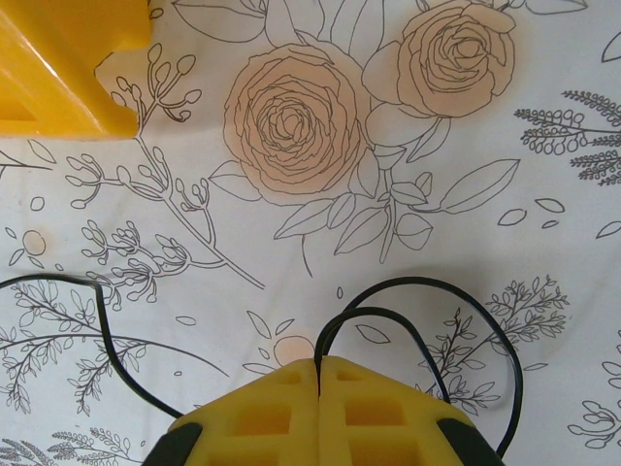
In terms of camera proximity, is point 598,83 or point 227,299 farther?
point 227,299

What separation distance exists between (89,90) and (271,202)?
0.050m

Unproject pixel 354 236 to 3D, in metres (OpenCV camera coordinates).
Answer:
(0.011, 0.001, 0.101)

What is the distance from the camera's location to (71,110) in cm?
7.0

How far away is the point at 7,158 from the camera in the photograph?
0.395ft

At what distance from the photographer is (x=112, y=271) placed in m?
0.121

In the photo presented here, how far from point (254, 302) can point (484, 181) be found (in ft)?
0.231

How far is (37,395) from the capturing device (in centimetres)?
13.9

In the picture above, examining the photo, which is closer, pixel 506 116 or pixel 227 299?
pixel 506 116

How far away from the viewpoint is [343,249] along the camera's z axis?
10.3 centimetres

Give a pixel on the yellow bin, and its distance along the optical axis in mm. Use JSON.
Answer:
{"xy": [58, 58], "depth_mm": 62}

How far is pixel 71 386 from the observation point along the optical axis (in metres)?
0.135

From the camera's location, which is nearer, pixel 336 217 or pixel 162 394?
pixel 336 217

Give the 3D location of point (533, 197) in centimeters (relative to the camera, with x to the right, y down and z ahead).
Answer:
(5.3, -0.8, 9.0)

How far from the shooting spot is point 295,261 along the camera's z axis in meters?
0.106

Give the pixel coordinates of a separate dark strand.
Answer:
(113, 359)

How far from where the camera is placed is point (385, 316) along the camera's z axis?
0.333ft

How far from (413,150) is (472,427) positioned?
0.201ft

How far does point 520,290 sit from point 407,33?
0.226ft
